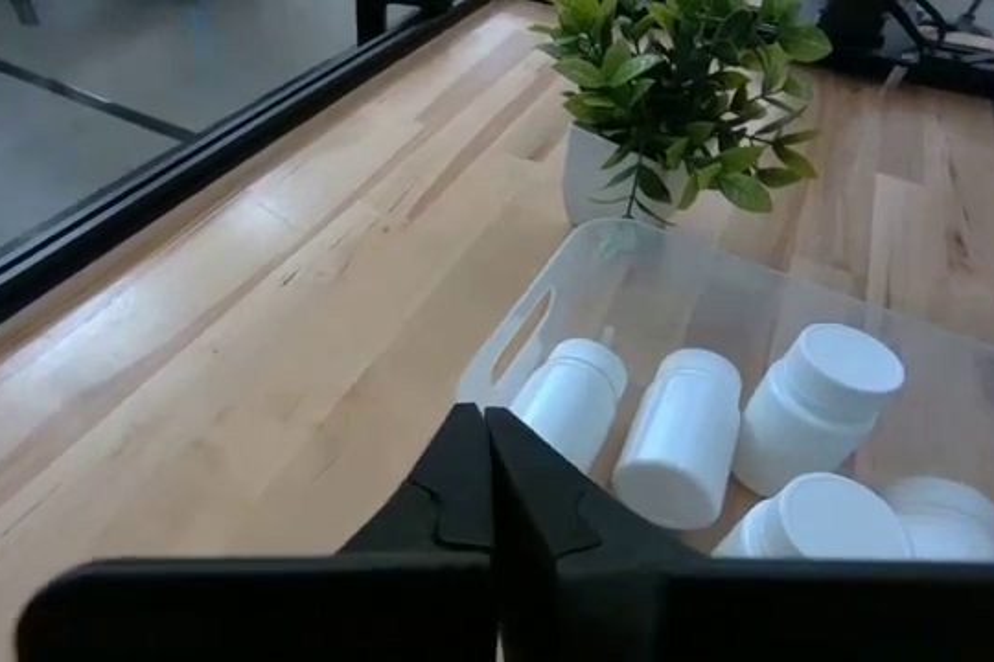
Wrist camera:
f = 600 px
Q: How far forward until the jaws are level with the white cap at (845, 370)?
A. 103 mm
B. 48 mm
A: A.
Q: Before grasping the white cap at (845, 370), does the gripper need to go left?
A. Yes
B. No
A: B.
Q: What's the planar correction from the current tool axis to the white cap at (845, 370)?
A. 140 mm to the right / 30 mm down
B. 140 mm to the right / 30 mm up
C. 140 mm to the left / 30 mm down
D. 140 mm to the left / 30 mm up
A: A.
